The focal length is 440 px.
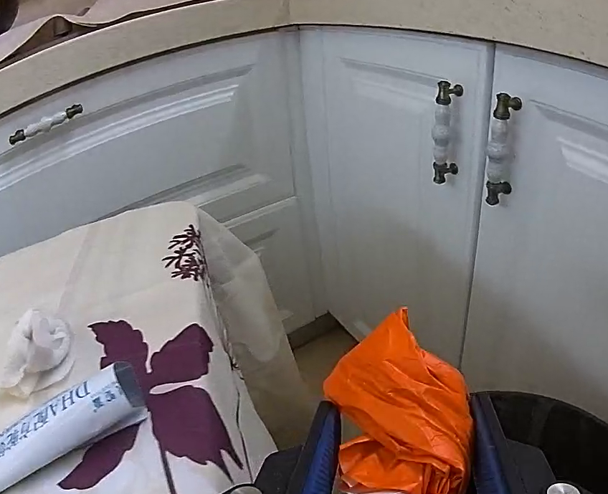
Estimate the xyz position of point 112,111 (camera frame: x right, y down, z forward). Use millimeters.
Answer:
(-295, -206, 599)

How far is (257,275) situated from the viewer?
0.53 m

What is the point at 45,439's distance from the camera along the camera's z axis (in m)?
0.16

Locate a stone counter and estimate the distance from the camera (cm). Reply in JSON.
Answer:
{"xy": [540, 9], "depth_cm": 28.2}

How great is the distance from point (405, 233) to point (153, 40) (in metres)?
0.47

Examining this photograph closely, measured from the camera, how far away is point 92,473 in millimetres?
168

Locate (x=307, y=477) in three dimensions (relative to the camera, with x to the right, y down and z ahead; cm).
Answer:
(-0.1, 4.7, 8.3)

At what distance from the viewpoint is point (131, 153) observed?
64.4 cm

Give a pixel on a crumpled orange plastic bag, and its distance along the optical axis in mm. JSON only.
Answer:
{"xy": [404, 396], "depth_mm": 105}

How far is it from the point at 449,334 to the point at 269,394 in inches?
10.93

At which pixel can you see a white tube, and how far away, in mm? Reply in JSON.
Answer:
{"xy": [51, 439], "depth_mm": 163}

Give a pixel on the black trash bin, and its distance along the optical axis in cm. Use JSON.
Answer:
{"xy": [583, 439], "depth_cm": 32.3}

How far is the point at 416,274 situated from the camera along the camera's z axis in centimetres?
63.3

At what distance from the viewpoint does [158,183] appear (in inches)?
27.16

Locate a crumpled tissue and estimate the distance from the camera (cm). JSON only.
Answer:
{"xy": [34, 350], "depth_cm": 21.4}

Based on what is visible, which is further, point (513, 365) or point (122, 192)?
point (122, 192)

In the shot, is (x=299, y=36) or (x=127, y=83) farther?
(x=299, y=36)

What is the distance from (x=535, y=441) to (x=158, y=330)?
1.168 ft

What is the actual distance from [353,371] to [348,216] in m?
0.65

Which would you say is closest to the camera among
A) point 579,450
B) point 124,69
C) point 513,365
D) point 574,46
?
point 574,46

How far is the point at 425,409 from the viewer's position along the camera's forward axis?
0.337 feet

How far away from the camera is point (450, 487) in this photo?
9.1 centimetres
